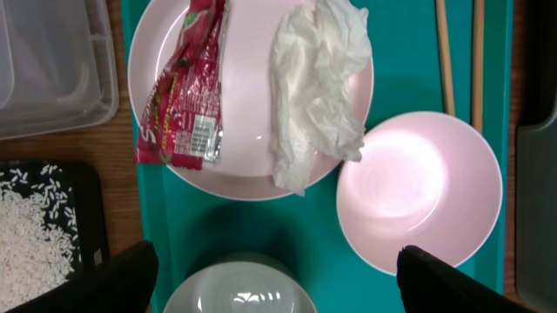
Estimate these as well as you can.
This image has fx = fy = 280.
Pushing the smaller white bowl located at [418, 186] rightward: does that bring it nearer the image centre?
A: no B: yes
A
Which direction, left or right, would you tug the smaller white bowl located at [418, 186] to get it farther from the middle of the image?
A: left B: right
B
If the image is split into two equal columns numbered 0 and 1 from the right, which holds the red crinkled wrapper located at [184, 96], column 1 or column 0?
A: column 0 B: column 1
B
